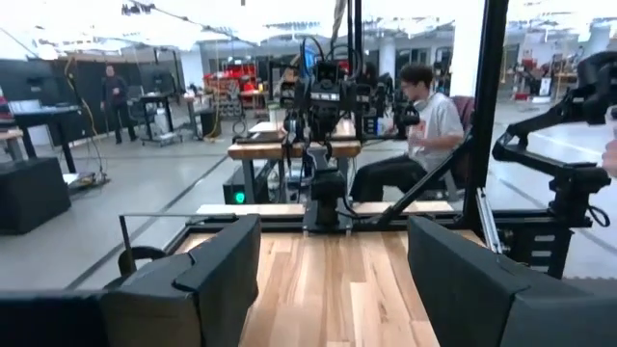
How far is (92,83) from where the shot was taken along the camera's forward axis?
4.960 meters

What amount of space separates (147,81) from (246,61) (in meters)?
1.806

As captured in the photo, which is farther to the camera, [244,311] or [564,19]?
[564,19]

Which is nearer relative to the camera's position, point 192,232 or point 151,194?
point 192,232

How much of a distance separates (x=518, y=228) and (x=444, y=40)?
4.483m

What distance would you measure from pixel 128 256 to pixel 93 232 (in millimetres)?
2764

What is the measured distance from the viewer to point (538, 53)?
14.814 ft

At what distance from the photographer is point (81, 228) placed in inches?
115.74

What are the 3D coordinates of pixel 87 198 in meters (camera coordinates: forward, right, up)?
(3.704, -2.676, -0.262)

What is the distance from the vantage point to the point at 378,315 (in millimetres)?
526

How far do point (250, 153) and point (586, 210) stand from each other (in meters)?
1.545

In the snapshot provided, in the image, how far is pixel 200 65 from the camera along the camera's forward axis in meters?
5.375

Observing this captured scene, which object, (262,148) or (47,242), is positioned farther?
(47,242)

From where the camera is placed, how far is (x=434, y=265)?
0.084 m

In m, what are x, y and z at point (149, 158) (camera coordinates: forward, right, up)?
(5.157, -2.667, 0.294)

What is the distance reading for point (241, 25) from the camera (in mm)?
4962

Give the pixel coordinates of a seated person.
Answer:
(423, 125)

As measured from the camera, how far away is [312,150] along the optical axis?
0.798 m
